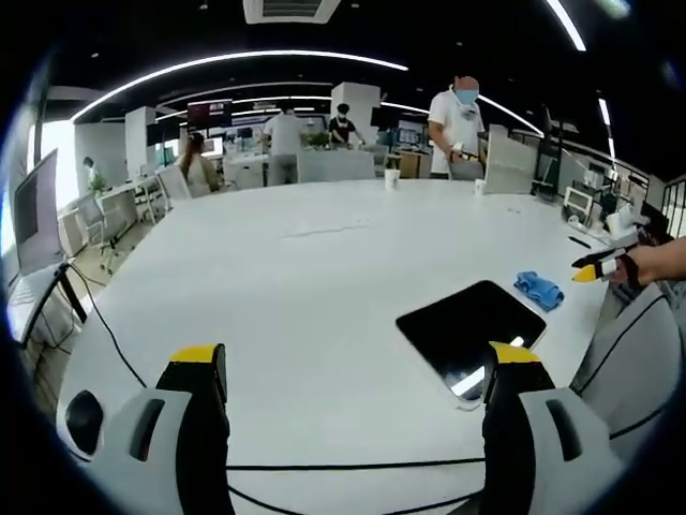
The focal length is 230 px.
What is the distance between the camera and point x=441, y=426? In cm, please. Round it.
17 centimetres
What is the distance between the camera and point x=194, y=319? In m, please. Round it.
0.29 metres
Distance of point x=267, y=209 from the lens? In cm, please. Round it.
78 centimetres
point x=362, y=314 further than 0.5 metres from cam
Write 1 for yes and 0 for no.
0
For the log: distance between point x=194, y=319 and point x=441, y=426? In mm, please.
376 millimetres
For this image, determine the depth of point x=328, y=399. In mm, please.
208 millimetres
